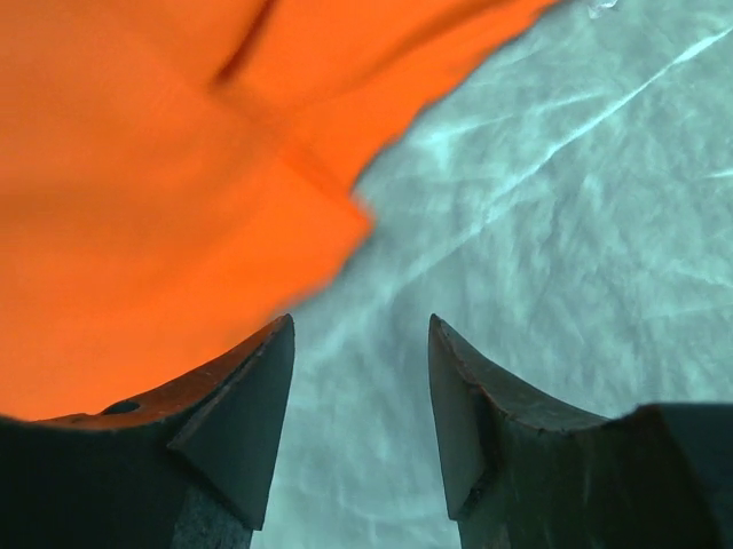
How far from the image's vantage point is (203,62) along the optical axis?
18.9 cm

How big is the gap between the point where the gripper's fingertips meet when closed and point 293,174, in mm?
87

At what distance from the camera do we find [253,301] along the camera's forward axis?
0.211m

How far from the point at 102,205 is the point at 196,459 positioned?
0.166 metres

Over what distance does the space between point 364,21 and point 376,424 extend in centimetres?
19.6

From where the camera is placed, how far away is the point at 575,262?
0.241 metres

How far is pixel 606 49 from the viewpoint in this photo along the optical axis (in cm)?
22.5

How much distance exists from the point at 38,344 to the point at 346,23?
203mm

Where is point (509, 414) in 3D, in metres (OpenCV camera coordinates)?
(0.021, 0.023, 0.071)

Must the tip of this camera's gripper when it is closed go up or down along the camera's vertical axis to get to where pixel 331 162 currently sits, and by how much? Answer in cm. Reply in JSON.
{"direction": "up", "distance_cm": 6.8}

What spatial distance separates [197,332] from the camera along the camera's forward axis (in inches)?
8.33

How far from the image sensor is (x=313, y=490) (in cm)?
24.0

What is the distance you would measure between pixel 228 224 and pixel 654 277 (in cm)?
22.8

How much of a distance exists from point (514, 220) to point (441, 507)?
16.5cm

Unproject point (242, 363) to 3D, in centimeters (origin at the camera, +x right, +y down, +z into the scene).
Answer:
(-3.0, 2.1, 10.2)

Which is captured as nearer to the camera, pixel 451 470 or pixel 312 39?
pixel 451 470

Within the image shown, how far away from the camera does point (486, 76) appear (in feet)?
0.717

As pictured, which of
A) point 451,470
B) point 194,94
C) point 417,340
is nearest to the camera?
point 451,470

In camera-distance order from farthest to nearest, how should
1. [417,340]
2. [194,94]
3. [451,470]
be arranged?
[417,340] > [194,94] > [451,470]

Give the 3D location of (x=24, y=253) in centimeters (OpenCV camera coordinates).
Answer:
(-15.7, -0.8, 19.9)

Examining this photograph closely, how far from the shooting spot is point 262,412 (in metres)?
0.110

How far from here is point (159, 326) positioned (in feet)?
0.690

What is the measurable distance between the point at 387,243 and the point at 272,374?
0.390ft

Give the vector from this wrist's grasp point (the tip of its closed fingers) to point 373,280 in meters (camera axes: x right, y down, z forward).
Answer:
(0.004, -0.014, 0.078)

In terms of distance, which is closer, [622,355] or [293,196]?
[293,196]

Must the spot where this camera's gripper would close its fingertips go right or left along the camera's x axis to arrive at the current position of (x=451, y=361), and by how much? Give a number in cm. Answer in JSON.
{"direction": "right", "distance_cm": 2.3}

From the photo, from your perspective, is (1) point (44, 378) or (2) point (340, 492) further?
(2) point (340, 492)
